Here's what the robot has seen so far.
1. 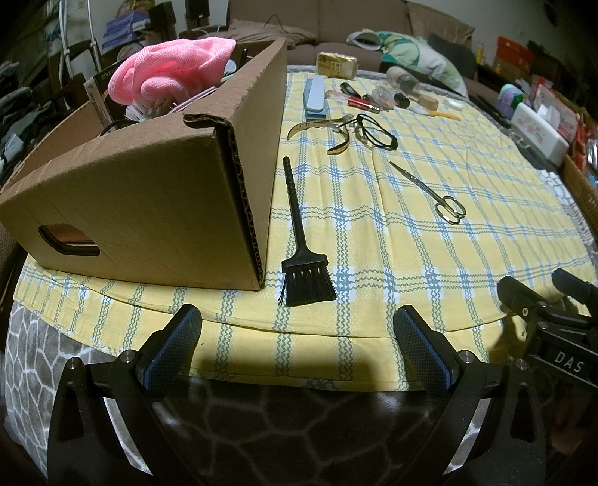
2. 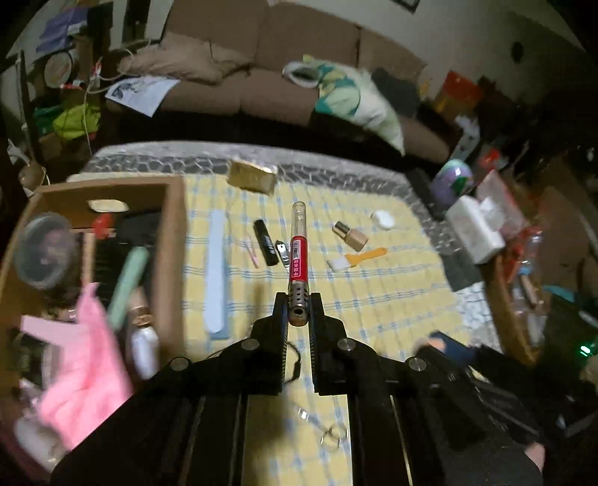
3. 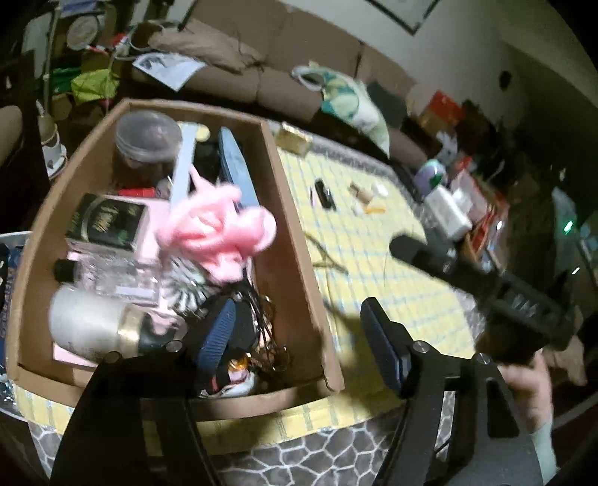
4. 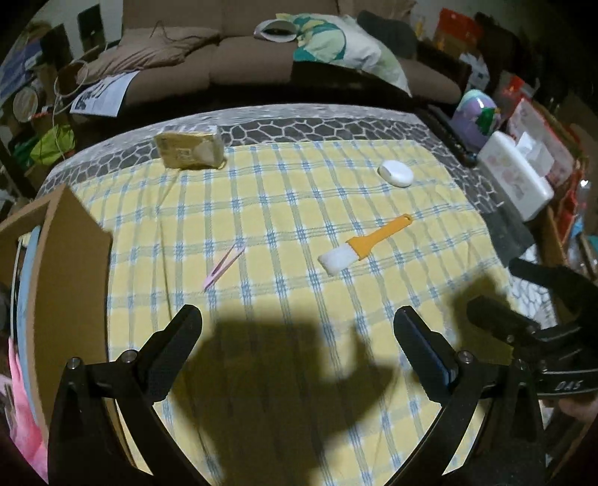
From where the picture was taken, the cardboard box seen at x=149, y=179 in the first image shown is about 54 millimetres away.
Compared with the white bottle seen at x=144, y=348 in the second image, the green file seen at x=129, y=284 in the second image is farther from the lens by 26 millimetres.
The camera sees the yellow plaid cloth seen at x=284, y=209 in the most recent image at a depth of 229 millimetres.
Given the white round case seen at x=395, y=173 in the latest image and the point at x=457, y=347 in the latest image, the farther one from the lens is the white round case seen at x=395, y=173 in the latest image.
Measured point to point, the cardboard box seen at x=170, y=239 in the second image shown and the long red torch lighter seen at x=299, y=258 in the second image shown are 120 millimetres apart.
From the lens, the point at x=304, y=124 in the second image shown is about 863 millimetres away.
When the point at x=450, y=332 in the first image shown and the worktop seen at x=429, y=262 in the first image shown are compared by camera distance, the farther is the worktop seen at x=429, y=262 in the first image shown.
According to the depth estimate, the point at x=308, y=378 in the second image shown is 225 millimetres from the camera.
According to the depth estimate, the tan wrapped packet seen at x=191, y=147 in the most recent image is 216 millimetres from the camera.
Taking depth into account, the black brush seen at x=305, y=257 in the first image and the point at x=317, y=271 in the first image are 10 millimetres apart.
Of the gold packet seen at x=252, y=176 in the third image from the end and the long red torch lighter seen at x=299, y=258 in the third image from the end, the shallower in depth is the long red torch lighter.
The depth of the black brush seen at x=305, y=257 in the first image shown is 124 millimetres.
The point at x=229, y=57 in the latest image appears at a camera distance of 588 millimetres.
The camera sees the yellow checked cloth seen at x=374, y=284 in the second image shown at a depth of 333 millimetres.
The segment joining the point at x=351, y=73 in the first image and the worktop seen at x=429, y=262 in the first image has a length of 416 millimetres.
